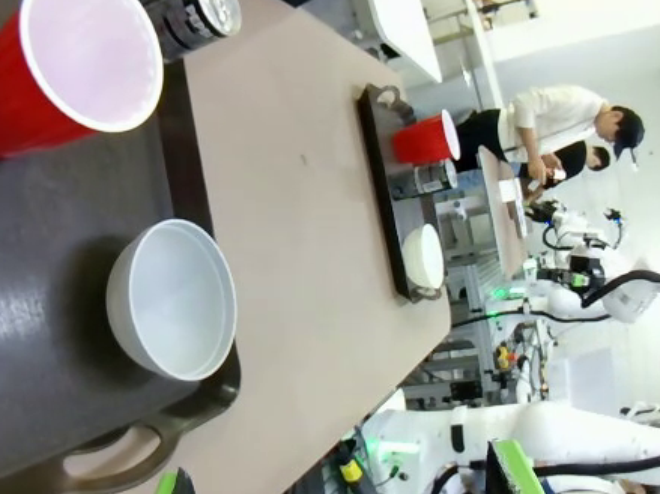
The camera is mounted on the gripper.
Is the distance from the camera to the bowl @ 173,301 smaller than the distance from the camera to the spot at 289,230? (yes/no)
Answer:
yes
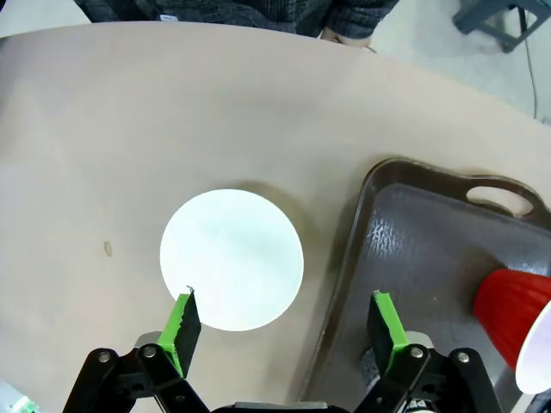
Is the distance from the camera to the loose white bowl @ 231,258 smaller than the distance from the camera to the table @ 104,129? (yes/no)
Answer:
yes
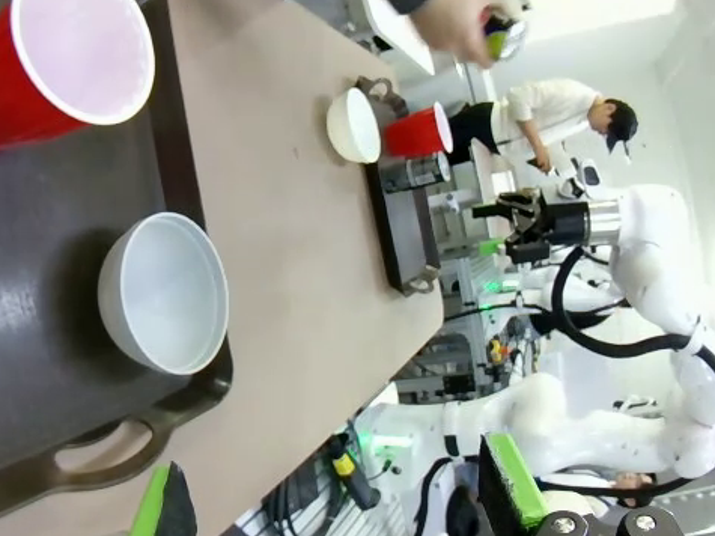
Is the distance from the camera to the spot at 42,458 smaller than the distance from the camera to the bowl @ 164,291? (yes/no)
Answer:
yes
